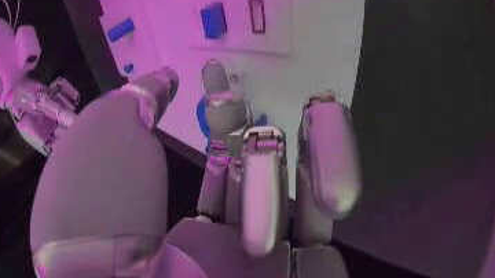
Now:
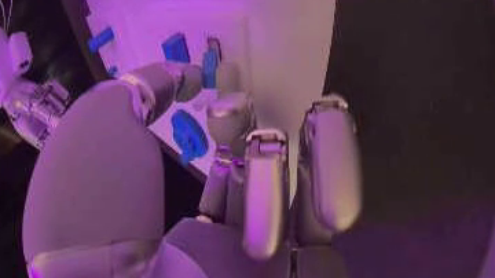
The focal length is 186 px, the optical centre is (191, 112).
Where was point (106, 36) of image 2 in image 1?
[124, 28]
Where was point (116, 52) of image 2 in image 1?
[133, 45]
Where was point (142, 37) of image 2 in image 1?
[168, 20]
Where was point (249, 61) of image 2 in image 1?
[292, 16]
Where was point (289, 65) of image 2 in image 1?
[330, 12]
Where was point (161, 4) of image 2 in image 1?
out of view
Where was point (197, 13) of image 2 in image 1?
out of view
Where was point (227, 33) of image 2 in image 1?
out of view
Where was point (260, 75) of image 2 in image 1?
[303, 28]
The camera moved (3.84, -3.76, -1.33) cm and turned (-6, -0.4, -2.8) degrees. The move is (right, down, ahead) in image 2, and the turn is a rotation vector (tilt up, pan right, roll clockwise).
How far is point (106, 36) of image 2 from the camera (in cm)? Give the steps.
In image 1: (124, 28)
Lens distortion: too large to triangulate
Depth ~ 24.7 cm
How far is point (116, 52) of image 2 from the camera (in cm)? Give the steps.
In image 1: (133, 45)
Lens distortion: too large to triangulate
Depth ~ 29.1 cm
